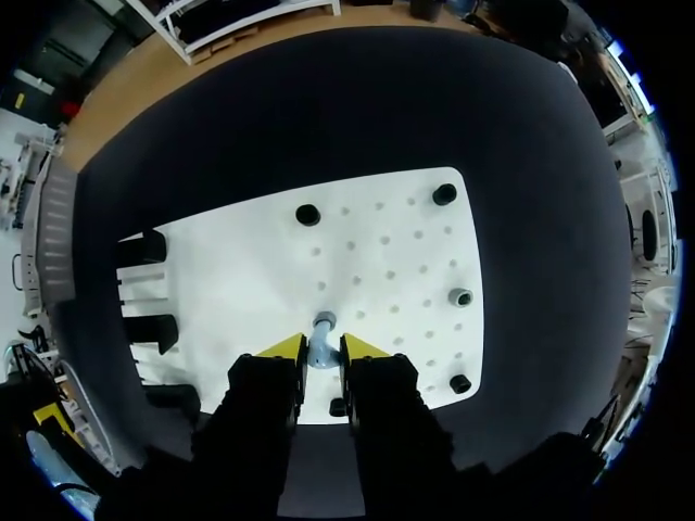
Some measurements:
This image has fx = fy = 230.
Guess how far the spot at pixel (175, 109) is from the lens. 15.6 cm
Give the depth of the spot at pixel (472, 317) relative to the camera. 12.2 cm
Distance of the spot at pixel (508, 364) from the lens? 12.1 cm
distance the spot at pixel (472, 388) and the spot at pixel (177, 330) 22.0 cm
